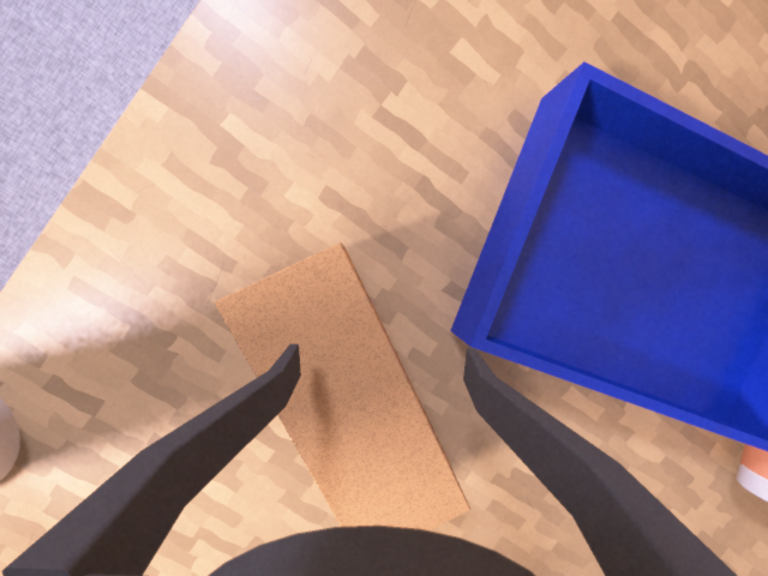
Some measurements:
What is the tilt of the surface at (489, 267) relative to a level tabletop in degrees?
90
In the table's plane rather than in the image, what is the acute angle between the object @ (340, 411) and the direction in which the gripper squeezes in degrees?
63
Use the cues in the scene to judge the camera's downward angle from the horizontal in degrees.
82
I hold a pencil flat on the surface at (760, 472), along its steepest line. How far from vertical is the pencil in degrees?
2
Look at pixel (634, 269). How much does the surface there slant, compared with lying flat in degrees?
0
